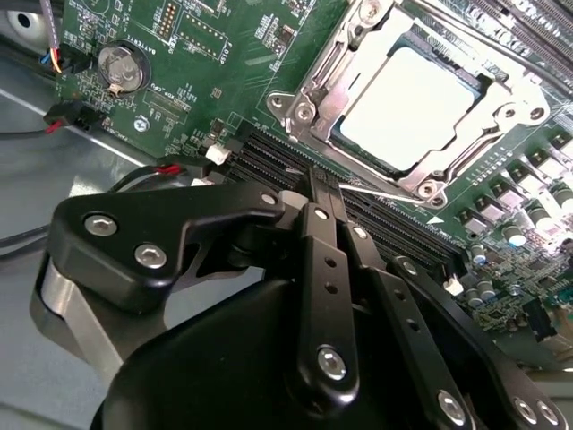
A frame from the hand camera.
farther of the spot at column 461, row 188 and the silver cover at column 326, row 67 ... the spot at column 461, row 188
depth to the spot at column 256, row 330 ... 0.07 m
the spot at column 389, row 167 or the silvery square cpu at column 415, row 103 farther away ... the spot at column 389, row 167
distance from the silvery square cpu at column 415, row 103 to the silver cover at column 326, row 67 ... 0.04 m
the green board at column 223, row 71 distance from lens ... 0.15 m
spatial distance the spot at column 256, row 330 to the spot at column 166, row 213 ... 0.04 m
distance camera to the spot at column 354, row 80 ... 0.14 m
